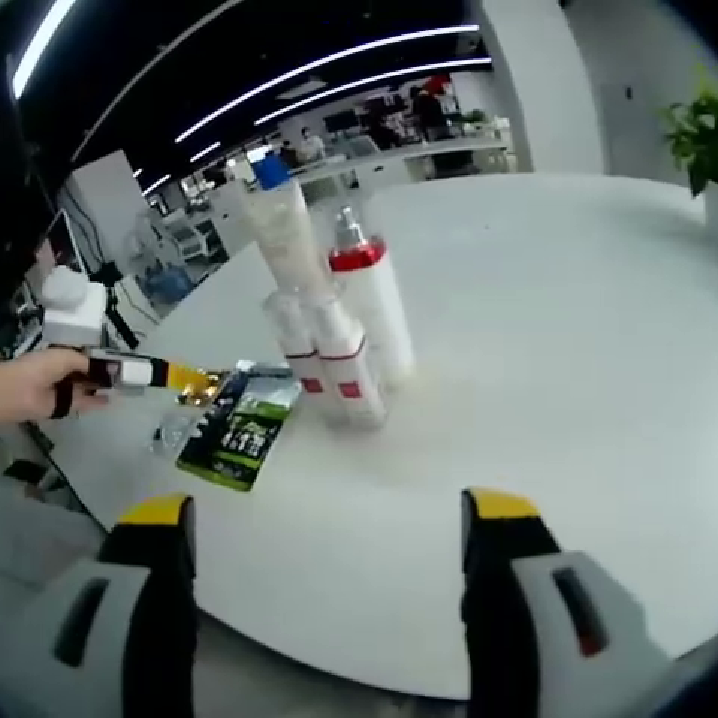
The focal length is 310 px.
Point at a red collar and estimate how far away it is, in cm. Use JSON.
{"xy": [356, 258], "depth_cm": 20.3}
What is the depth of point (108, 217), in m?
3.271
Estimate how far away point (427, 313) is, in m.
0.341
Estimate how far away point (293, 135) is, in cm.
439.6
